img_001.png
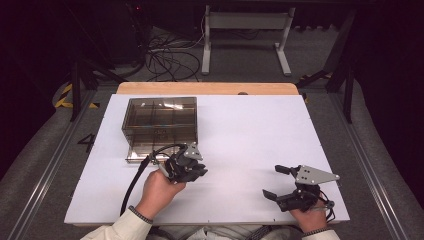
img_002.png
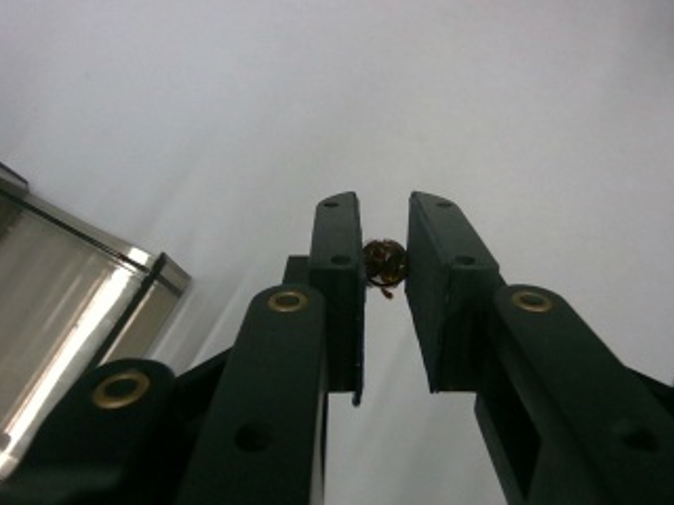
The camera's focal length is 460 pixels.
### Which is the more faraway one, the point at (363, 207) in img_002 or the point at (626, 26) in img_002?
point at (626, 26) in img_002

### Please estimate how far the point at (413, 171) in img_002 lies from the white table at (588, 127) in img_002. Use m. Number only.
0.075

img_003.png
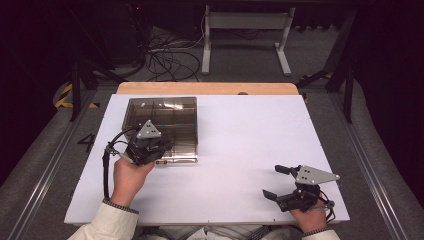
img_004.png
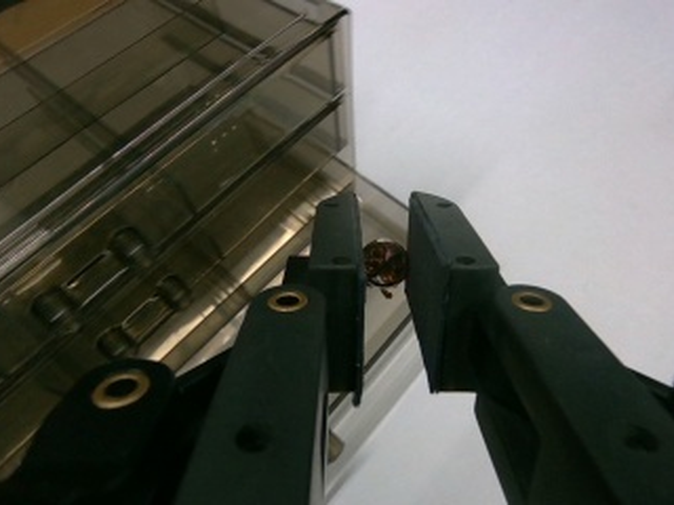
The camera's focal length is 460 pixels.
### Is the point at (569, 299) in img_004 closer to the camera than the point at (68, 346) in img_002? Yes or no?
no

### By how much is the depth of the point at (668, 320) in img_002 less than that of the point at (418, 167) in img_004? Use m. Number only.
0.100

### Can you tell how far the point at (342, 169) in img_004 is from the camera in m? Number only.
0.221

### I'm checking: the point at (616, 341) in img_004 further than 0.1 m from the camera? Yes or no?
yes

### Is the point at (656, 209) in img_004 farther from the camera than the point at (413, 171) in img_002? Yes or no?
yes

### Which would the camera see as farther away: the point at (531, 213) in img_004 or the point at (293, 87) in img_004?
point at (531, 213) in img_004

